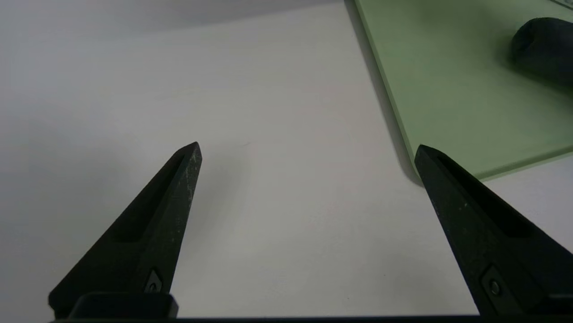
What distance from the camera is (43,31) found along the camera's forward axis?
0.865 ft

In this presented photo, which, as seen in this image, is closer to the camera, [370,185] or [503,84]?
[370,185]

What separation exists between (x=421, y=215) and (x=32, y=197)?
33.9 cm

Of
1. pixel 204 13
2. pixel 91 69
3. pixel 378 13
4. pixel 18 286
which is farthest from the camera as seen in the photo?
pixel 378 13

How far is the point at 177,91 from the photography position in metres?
0.268

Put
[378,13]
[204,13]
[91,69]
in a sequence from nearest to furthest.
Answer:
[91,69]
[204,13]
[378,13]

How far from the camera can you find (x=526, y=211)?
0.286 meters

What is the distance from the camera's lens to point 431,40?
31.2cm

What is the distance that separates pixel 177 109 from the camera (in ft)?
0.867

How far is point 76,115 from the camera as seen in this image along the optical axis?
25.2 cm

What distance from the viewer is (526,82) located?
317mm

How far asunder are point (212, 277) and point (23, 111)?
217 mm

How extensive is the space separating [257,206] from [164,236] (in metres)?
0.172

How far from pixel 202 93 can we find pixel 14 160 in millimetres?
165

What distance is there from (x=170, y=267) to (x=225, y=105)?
7.99 inches

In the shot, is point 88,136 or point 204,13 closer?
point 88,136

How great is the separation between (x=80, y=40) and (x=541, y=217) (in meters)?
0.480

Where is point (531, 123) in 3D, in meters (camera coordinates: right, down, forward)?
(0.264, -0.043, 0.307)

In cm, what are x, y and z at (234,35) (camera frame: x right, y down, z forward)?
(-5.1, -12.7, 28.6)

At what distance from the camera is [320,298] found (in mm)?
246

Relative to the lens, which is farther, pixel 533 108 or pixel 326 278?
pixel 533 108

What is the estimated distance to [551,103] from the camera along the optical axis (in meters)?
0.315

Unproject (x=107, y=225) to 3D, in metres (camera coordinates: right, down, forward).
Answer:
(-0.148, 0.051, 0.237)
